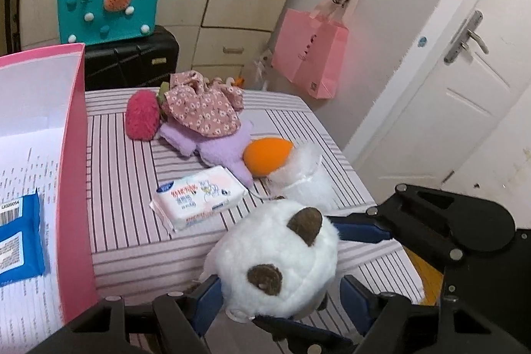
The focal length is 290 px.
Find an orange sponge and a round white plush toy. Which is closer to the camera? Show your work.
Orange sponge: at (269, 156), depth ≈ 29.4 cm
Round white plush toy: at (276, 264), depth ≈ 14.3 cm
Compare the depths: 14.3 < 29.4
Closer: round white plush toy
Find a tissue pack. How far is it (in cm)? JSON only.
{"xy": [199, 197], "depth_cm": 25.8}
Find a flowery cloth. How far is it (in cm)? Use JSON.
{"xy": [203, 107], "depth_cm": 27.2}
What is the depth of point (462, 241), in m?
0.132
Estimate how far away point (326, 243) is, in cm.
15.8
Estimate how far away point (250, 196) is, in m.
0.310
